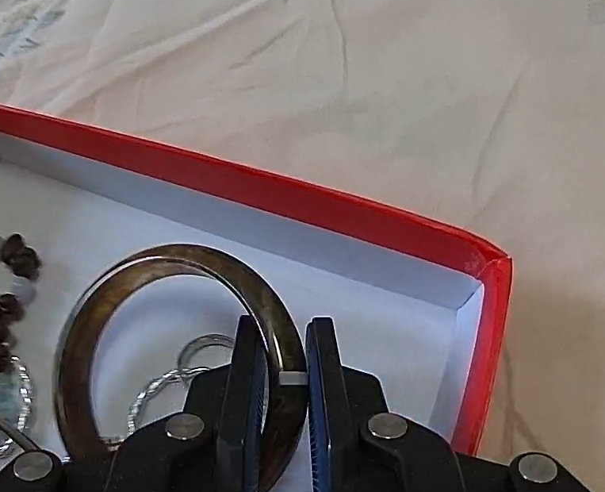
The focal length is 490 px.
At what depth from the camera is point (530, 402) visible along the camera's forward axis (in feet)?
0.40

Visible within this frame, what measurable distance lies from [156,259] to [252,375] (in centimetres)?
5.0

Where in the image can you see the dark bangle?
[107, 300]

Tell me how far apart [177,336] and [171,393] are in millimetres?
18

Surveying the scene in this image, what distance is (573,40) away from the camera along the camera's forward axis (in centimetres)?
19.0

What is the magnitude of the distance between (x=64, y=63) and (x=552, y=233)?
8.72 inches

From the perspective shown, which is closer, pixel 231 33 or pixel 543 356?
pixel 543 356

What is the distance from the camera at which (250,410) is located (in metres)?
0.09

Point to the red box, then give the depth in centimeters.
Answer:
(131, 149), 13.9 centimeters

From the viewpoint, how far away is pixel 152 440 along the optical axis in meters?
0.08

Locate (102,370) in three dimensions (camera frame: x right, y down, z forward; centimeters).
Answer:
(-6.1, 3.9, 14.0)

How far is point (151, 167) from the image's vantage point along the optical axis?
14.2cm

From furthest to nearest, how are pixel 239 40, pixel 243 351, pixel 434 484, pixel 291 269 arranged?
pixel 239 40, pixel 291 269, pixel 243 351, pixel 434 484

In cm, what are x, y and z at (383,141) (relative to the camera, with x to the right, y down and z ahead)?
(2.9, -3.6, 16.8)

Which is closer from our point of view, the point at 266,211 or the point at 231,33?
the point at 266,211

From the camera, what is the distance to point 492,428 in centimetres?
12.0

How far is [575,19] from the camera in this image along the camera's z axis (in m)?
0.20

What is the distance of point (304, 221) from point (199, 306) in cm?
4.4

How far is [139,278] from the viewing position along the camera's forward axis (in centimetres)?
13.4
